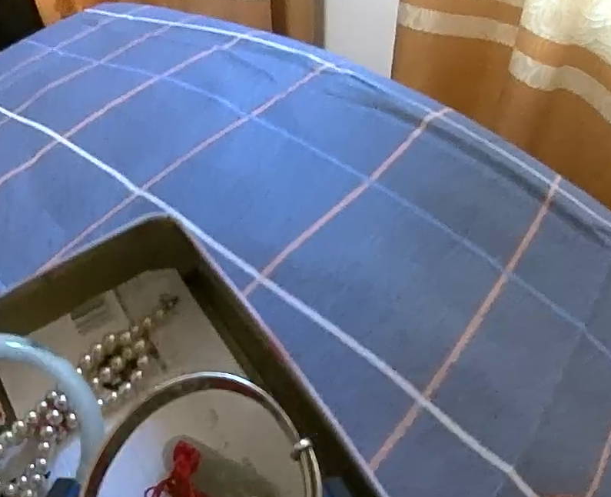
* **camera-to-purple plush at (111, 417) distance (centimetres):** not visible
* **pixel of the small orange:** not in this picture
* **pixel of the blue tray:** not in the image
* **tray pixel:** (146, 235)
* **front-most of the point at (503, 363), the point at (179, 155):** point at (503, 363)
